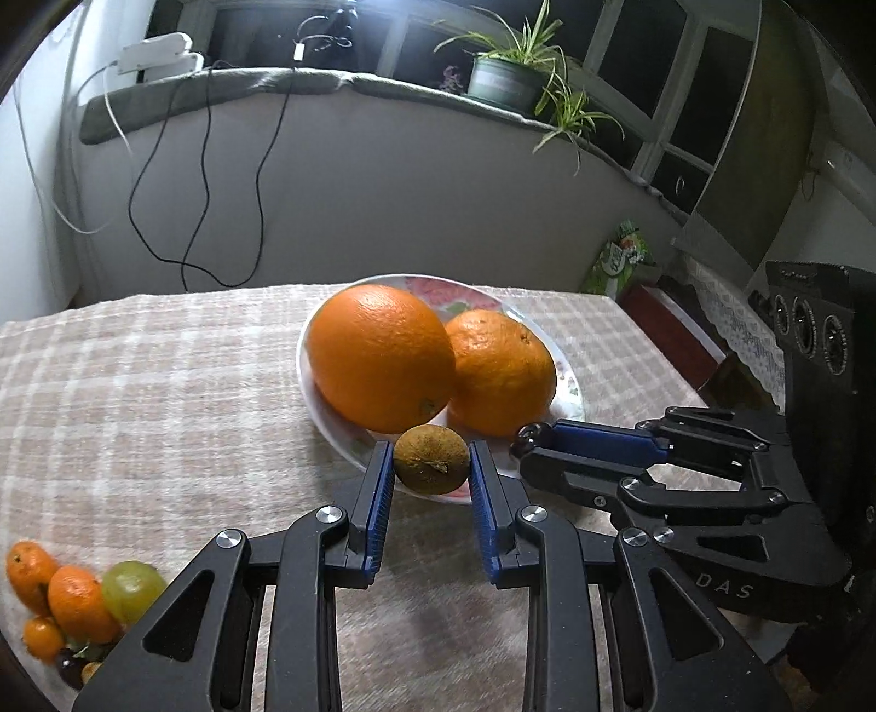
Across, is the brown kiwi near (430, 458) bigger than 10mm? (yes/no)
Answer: yes
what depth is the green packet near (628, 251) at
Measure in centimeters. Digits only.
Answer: 73
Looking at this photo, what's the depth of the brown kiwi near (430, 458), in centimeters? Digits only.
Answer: 11
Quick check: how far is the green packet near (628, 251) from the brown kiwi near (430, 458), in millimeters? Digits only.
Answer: 864
